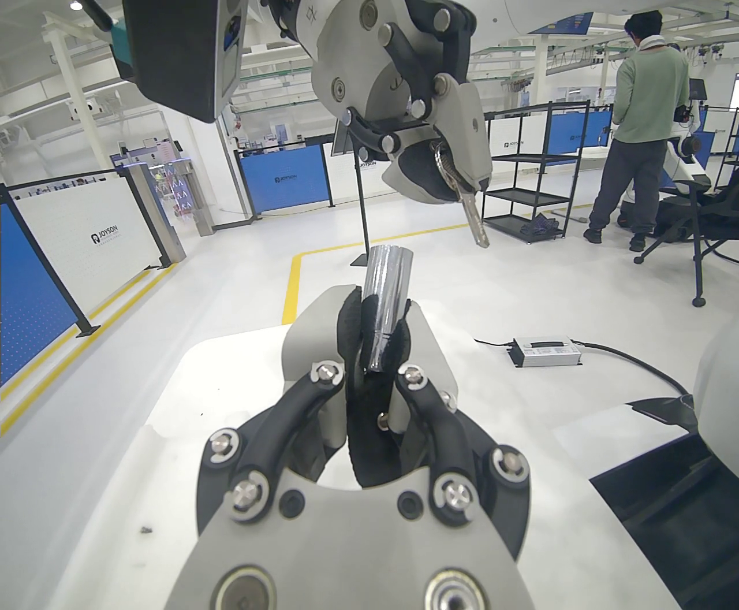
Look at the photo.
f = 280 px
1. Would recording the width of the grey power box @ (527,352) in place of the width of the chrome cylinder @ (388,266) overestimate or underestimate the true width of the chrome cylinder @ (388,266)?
Overestimate
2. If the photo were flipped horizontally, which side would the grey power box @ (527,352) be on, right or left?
Left
